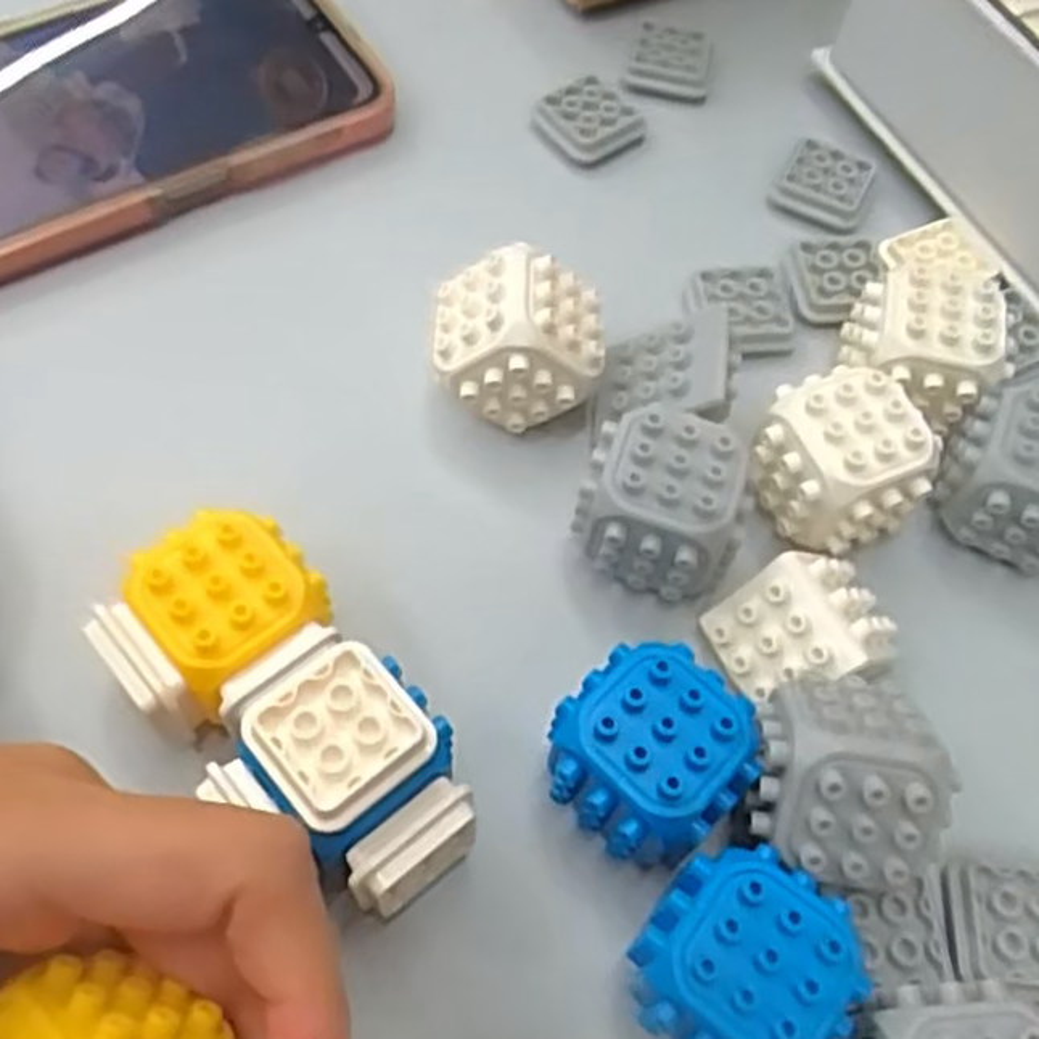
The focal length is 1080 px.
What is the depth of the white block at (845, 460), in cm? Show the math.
Edges: (840, 365), (840, 556)
Real span ≈ 4.5 cm
Apparent span = 556 - 365 = 191 px
Depth = focal length · real span / apparent span = 1080 · 4.5 / 191 = 25.4 cm
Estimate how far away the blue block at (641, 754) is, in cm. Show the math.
Edges: (721, 676), (579, 826)
Real span ≈ 4.2 cm
Apparent span = √((721 - 579)² + (826 - 676)²) = 207 px
Depth = focal length · real span / apparent span = 1080 · 4.2 / 207 = 21.9 cm
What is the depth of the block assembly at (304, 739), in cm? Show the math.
Edges: (141, 547), (431, 884)
Real span ≈ 8.9 cm
Apparent span = √((431 - 141)² + (884 - 547)²) = 445 px
Depth = focal length · real span / apparent span = 1080 · 8.9 / 445 = 21.6 cm
